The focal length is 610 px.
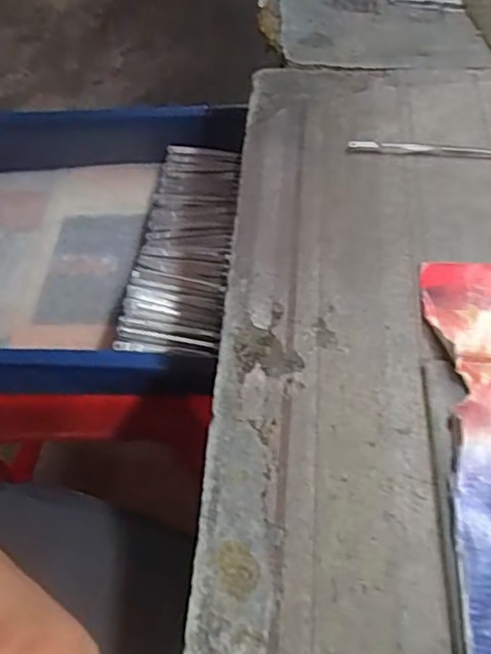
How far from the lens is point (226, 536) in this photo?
273 mm

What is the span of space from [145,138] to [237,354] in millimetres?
358

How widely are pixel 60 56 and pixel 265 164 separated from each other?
4.274 ft

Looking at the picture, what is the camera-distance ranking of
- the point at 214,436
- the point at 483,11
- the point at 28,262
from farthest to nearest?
the point at 28,262 → the point at 483,11 → the point at 214,436

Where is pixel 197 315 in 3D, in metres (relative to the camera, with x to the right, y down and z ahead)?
(-0.036, -0.009, 0.467)

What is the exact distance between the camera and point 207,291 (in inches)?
19.15

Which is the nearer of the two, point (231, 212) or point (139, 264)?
point (139, 264)

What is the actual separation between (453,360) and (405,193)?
0.394 ft

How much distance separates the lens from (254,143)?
1.326 feet

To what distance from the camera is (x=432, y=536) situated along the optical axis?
264mm

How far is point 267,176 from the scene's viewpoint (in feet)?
1.270

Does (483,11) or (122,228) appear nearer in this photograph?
(483,11)

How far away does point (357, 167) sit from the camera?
1.260 ft

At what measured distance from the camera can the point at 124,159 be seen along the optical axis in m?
0.628

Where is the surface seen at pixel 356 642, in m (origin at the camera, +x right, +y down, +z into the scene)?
(0.044, 0.124, 0.247)

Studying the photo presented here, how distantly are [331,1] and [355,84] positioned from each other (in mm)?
107

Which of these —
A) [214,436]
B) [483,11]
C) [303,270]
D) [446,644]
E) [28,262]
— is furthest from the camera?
[28,262]

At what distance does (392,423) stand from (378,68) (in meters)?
0.273

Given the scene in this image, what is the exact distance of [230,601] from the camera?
26.0cm

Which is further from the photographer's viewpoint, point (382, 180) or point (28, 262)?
point (28, 262)

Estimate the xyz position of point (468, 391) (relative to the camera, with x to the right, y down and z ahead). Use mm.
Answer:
(109, 32, 295)

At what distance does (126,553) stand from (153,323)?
0.508 feet

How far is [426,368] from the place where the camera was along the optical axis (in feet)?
0.996
